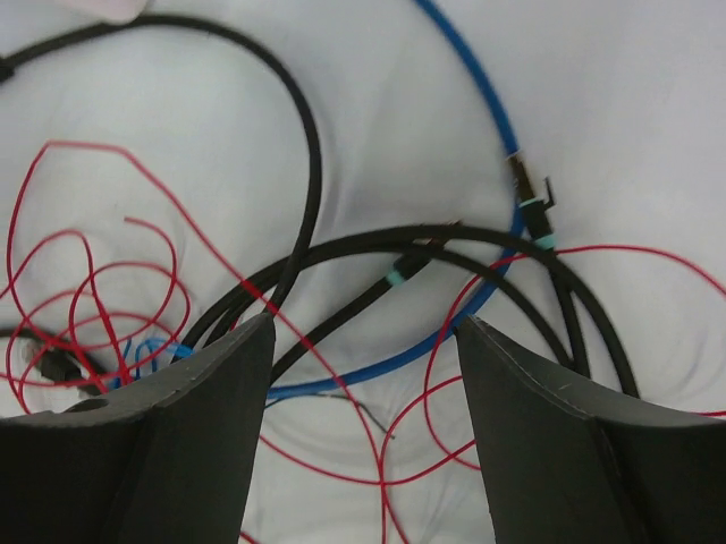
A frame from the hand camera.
* **distance camera to the spot at <678, 177>:** 196 mm
* **the spot at <625, 506> distance from lens:** 57 mm
* **nearer to lens (the spot at <38, 67> / the spot at <193, 382>):** The spot at <193, 382>
